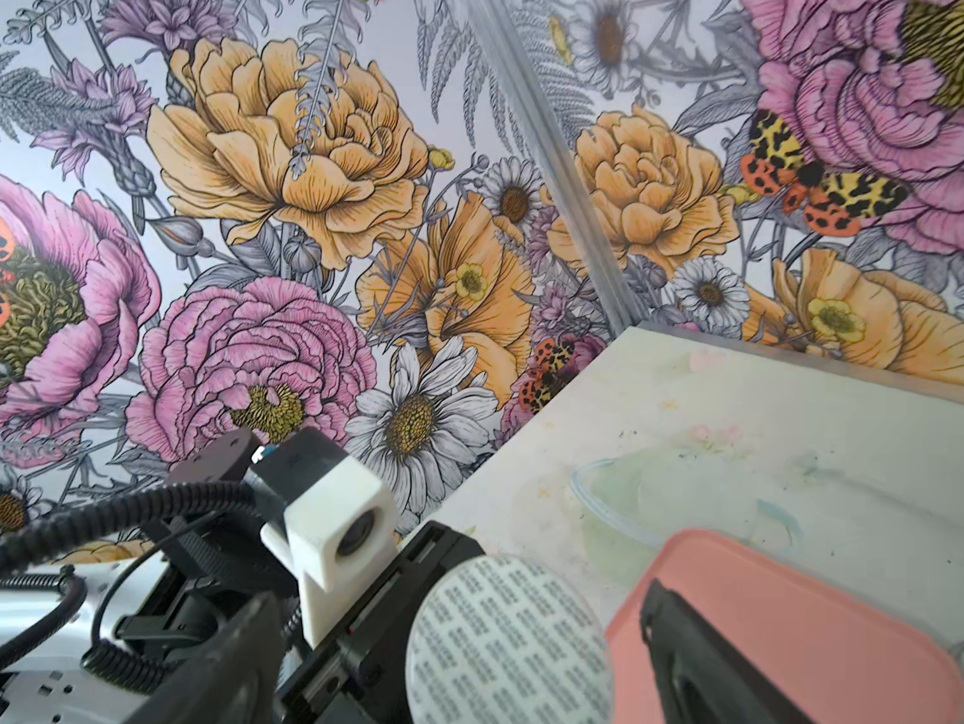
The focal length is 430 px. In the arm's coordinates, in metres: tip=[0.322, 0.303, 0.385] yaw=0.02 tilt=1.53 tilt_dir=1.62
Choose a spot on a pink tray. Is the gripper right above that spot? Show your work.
Pink tray: pixel (862, 670)
Where the gripper would land: below the image
Error right in the image ≈ 0.119 m
Error up in the image ≈ 0.125 m
Image right, in the arm's axes = (cos(yaw), sin(yaw)) = (cos(0.02), sin(0.02)) = (1.000, 0.020)
Image up, in the arm's axes = (-sin(yaw), cos(yaw)) = (-0.020, 1.000)
Move = error right × image right + error up × image up = 0.119 × (1.000, 0.020) + 0.125 × (-0.020, 1.000) = (0.116, 0.127) m
Goal = tip + move = (0.322, 0.303) + (0.116, 0.127) = (0.438, 0.430) m
Length of the move = √(0.116² + 0.127²) = 0.172 m
Lined up (within 0.02 m)? 0.172 ≥ 0.02, so no
